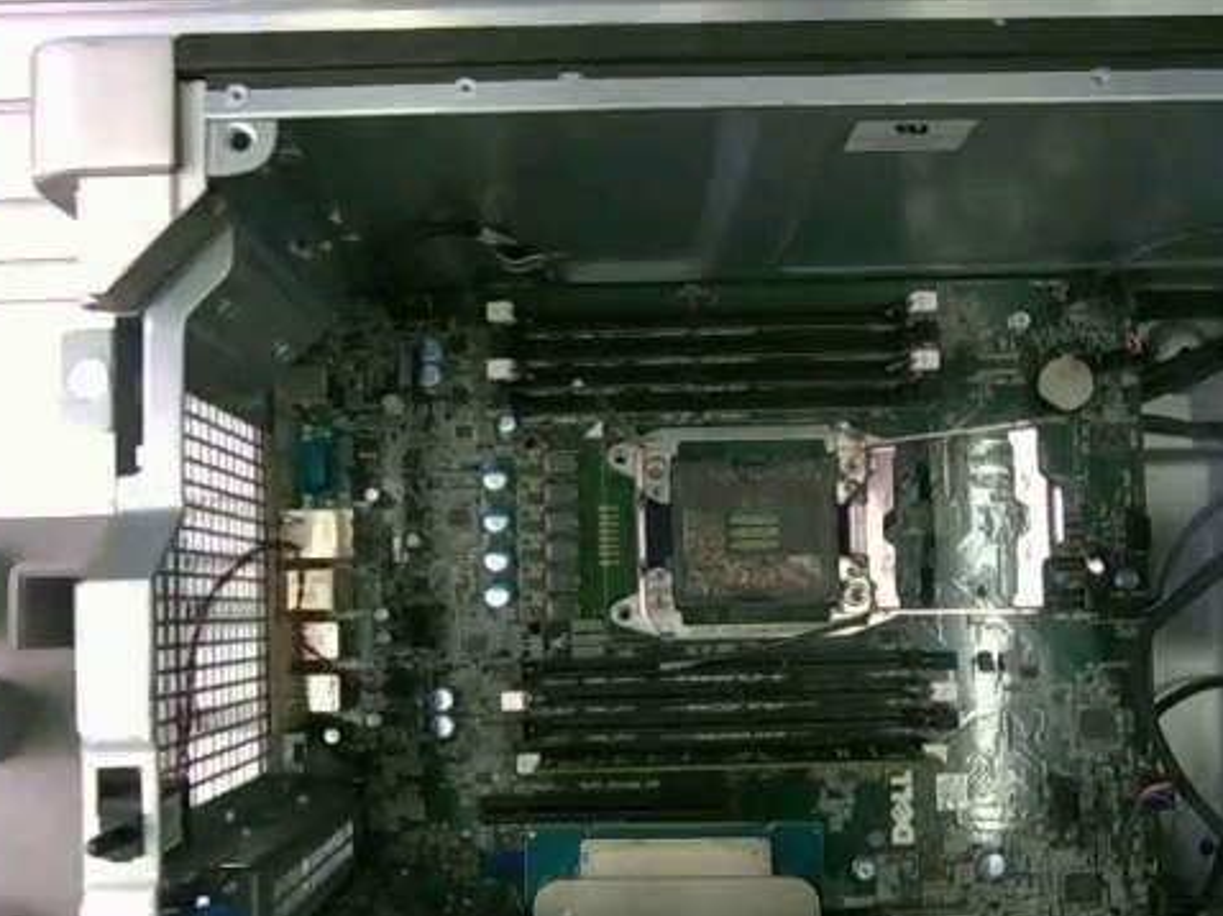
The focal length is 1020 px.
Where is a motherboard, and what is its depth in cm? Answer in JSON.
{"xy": [656, 559], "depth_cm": 36.4}
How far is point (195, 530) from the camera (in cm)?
27.3
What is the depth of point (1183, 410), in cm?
38.6
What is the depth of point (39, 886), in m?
0.372
